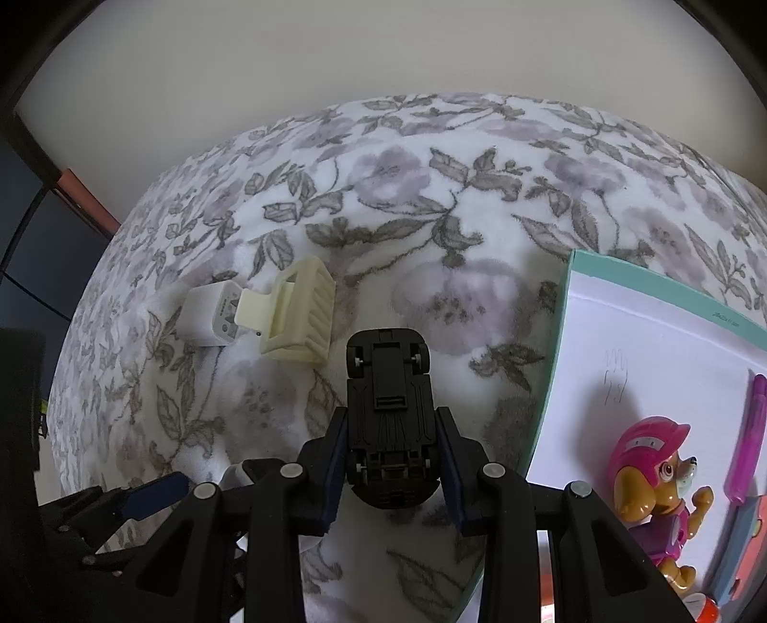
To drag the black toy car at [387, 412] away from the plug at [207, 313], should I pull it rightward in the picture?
Yes
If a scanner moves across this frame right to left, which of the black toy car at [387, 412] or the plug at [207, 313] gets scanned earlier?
The black toy car
